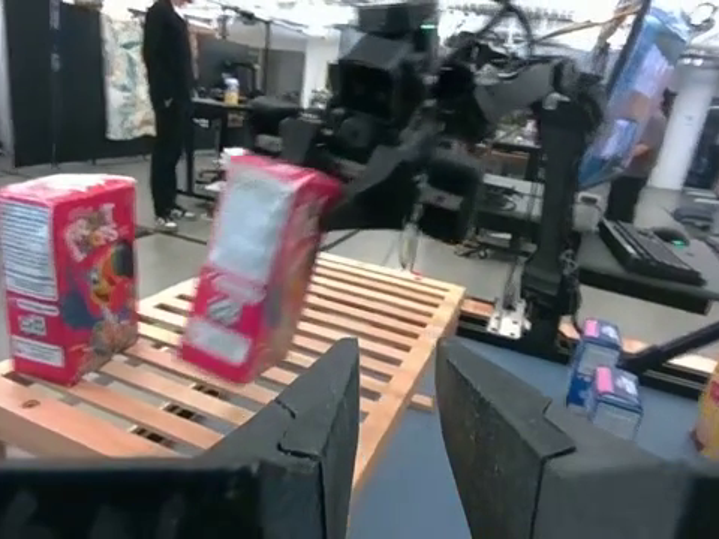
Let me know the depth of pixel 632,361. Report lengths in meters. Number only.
0.743
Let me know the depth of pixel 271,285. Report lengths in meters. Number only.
0.259
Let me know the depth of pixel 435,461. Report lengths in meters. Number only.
0.533
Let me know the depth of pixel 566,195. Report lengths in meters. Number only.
0.654
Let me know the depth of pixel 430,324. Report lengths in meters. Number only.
0.465
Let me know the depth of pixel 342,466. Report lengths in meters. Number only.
0.075
